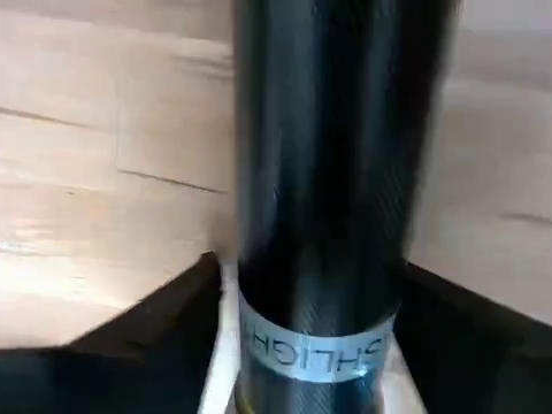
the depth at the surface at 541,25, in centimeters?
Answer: Approximately 8.1 cm.
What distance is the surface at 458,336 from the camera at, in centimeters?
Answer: Somewhere near 7.1 cm.
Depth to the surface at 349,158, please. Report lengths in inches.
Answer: Somewhere near 2.4 in.
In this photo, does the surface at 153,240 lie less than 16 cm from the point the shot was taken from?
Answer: yes
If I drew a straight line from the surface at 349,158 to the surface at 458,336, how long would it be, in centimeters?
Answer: That's roughly 4.1 cm.
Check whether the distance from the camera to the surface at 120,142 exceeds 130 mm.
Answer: no
